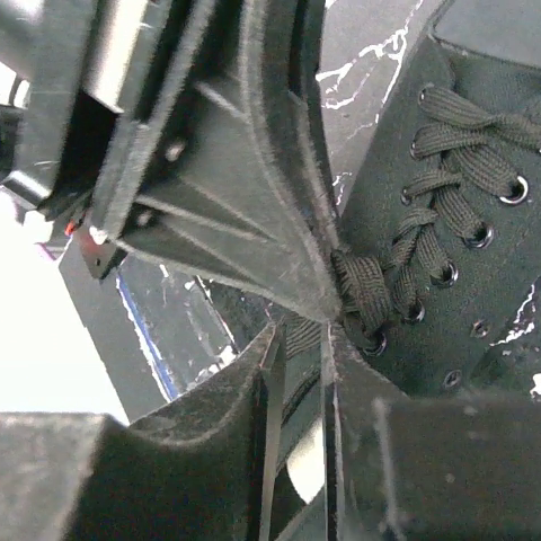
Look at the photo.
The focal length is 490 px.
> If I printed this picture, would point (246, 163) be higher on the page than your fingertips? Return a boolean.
True
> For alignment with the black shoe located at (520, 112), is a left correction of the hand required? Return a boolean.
False
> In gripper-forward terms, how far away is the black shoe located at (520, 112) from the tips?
4.5 cm
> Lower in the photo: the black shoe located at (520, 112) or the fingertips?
The fingertips
